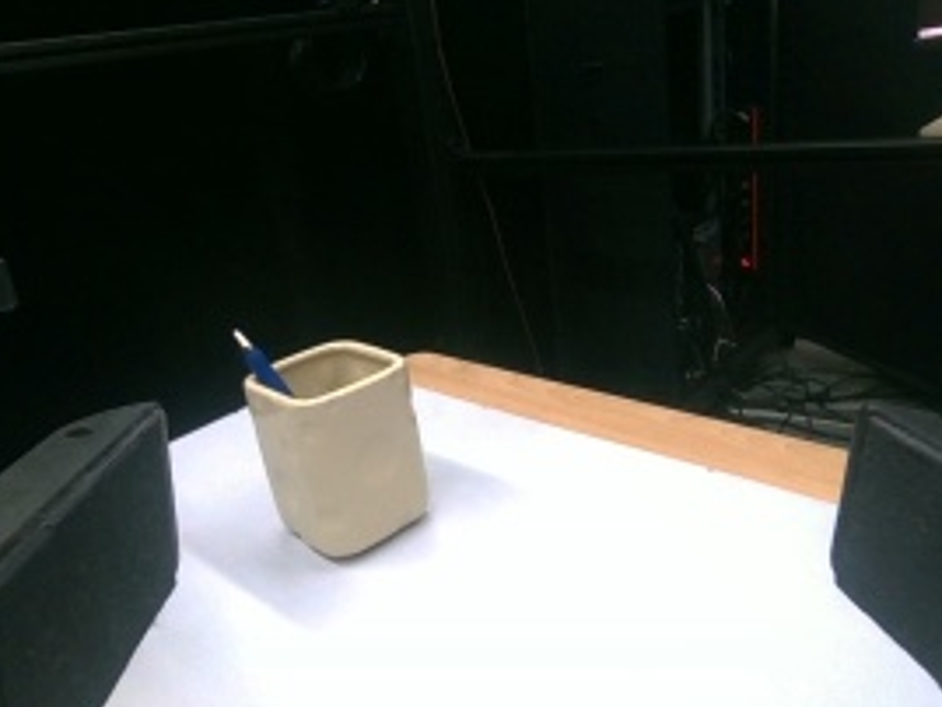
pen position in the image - (260, 362)
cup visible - yes
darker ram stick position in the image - not in the image
